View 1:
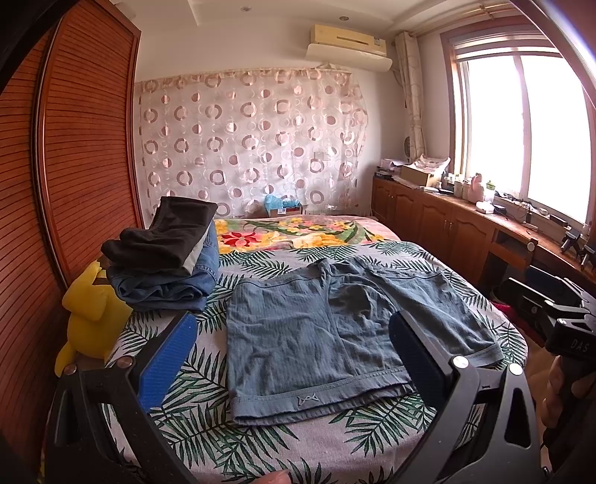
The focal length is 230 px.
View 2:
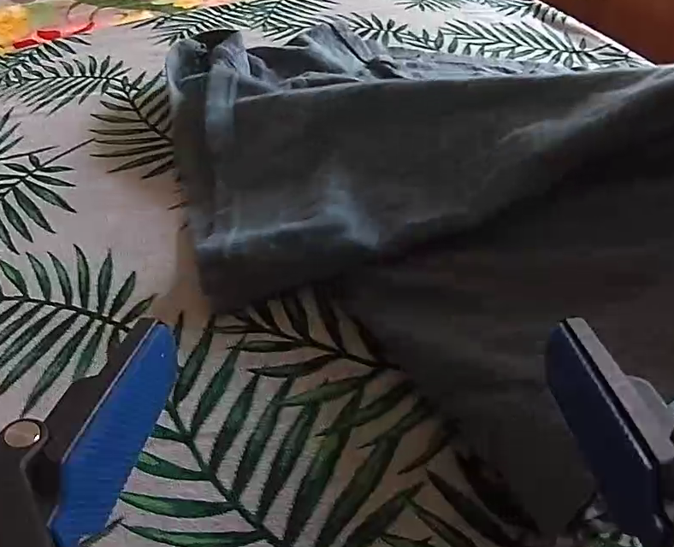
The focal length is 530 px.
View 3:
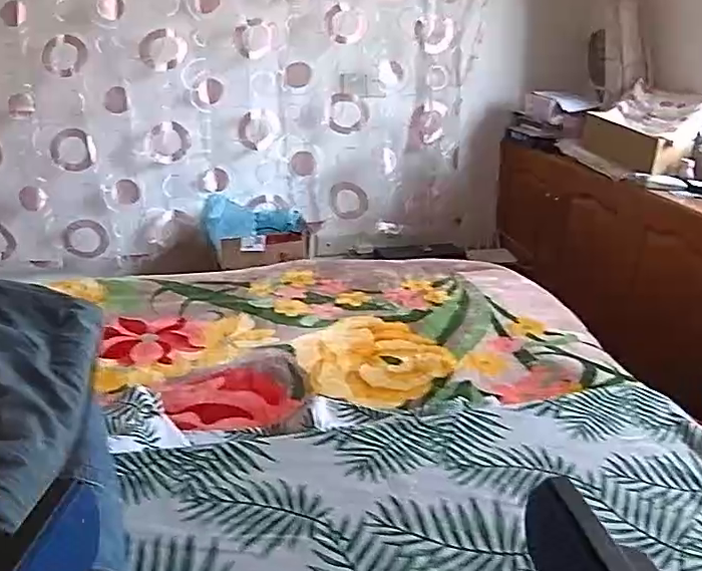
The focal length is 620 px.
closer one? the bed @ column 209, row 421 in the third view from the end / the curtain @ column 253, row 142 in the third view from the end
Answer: the bed
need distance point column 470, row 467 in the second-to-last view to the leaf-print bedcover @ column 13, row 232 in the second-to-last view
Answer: 0.21 m
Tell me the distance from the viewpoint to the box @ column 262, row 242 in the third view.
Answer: 2.01 m
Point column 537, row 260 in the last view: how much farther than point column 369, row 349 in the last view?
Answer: 1.06 m
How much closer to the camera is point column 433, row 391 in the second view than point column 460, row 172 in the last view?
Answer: 2.17 m
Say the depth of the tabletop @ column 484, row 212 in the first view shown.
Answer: 1.13 m
